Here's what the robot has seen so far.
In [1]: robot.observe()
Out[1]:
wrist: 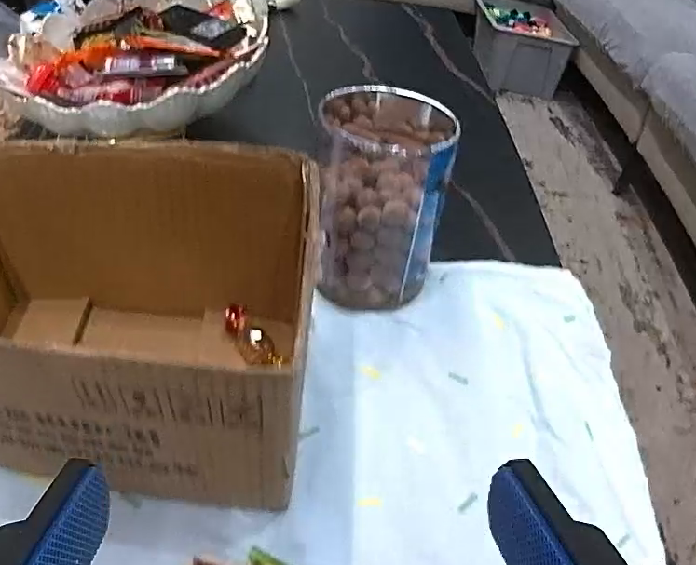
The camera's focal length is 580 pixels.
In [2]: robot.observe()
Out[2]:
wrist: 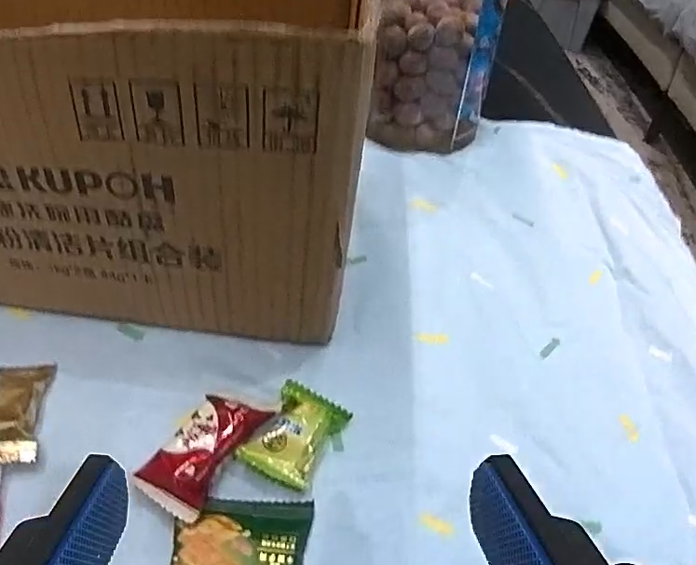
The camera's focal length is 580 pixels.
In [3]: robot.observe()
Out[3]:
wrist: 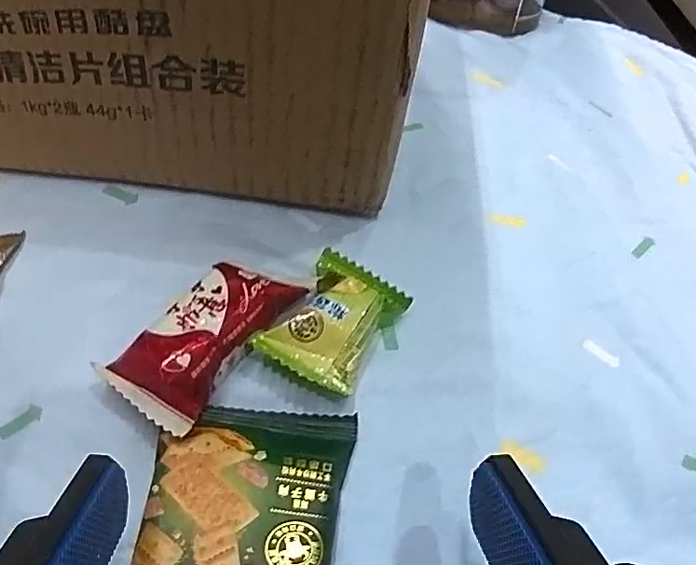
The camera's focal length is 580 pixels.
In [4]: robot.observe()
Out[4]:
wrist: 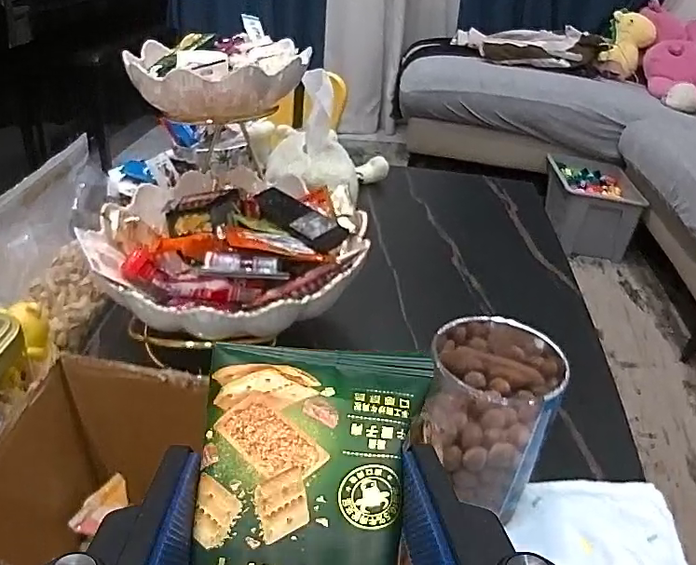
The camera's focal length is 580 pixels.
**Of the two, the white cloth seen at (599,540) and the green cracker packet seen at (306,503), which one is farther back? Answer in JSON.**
{"result": "white cloth"}

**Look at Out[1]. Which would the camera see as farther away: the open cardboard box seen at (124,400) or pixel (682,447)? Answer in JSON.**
{"result": "pixel (682,447)"}

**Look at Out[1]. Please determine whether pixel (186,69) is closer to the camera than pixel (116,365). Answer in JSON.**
{"result": false}

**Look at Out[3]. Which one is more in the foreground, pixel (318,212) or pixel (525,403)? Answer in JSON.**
{"result": "pixel (525,403)"}

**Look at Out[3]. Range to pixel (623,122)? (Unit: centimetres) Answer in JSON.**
{"result_cm": 26.7}

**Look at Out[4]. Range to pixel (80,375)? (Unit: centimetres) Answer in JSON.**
{"result_cm": 32.5}

